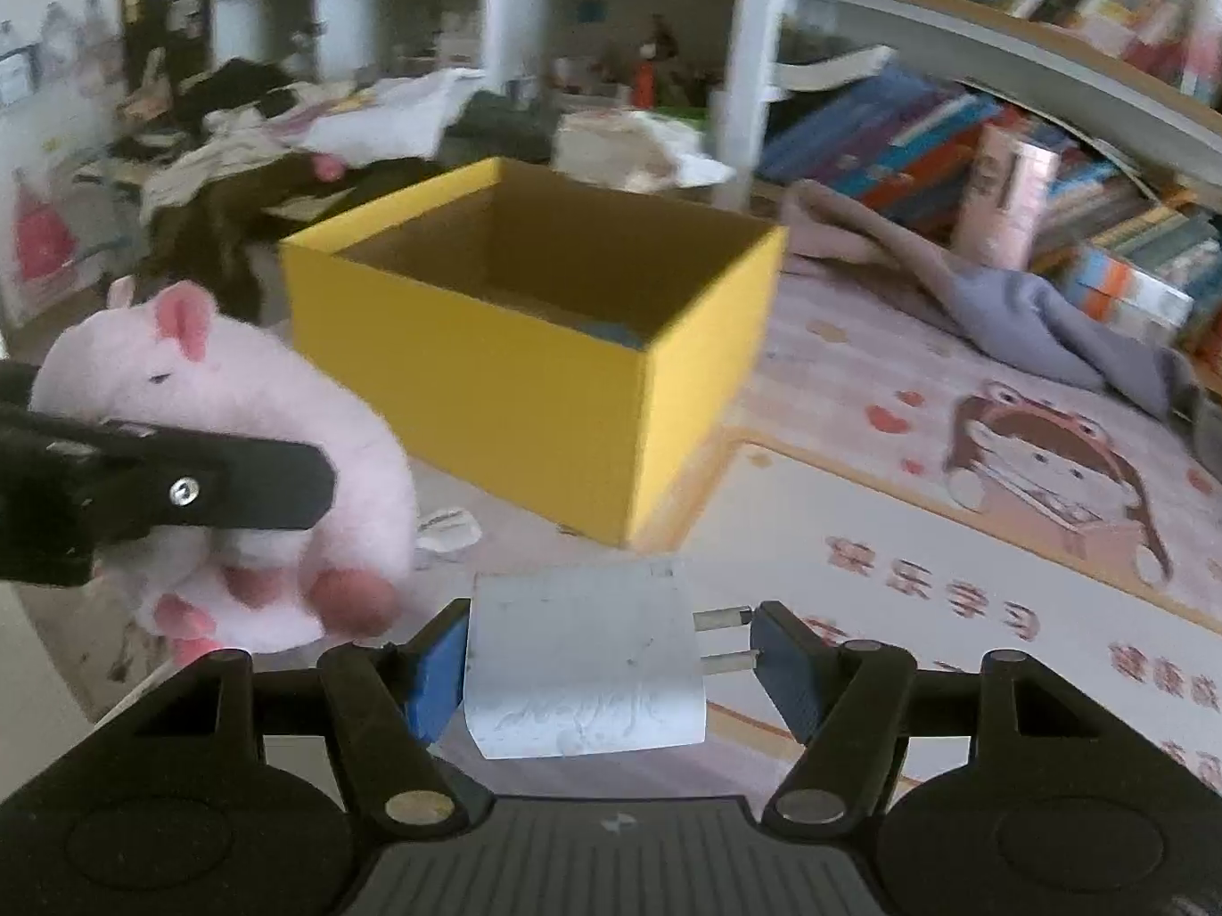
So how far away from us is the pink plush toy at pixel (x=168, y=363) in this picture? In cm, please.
Approximately 11.4 cm.
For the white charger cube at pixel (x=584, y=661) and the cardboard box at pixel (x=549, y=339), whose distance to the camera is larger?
The cardboard box.
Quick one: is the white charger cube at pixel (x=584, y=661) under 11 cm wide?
Yep.
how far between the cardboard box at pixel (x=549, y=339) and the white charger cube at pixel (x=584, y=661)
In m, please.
Approximately 0.191 m.
